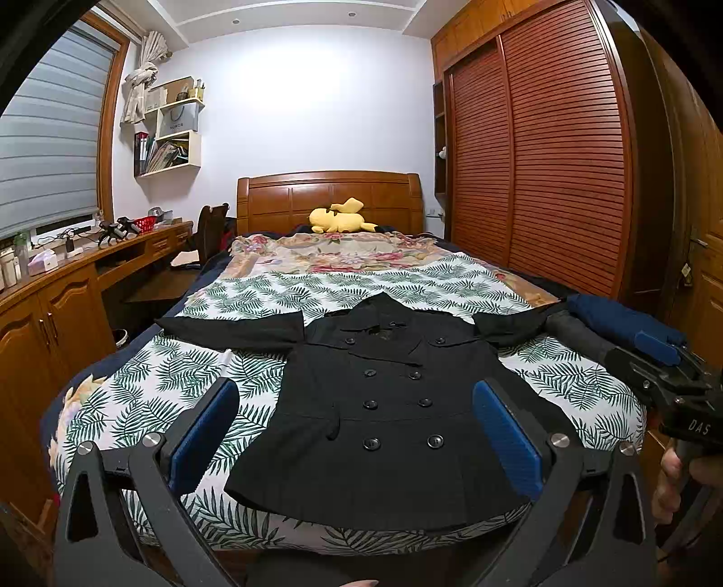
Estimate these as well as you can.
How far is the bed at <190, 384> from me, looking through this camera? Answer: approx. 0.472 metres
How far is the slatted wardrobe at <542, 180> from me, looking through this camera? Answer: approx. 0.913 metres
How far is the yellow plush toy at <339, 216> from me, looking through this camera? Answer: approx. 1.860 metres
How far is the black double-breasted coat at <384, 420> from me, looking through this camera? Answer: approx. 0.401 metres
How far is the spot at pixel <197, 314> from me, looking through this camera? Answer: approx. 0.791 metres
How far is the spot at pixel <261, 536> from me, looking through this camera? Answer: approx. 0.221 metres
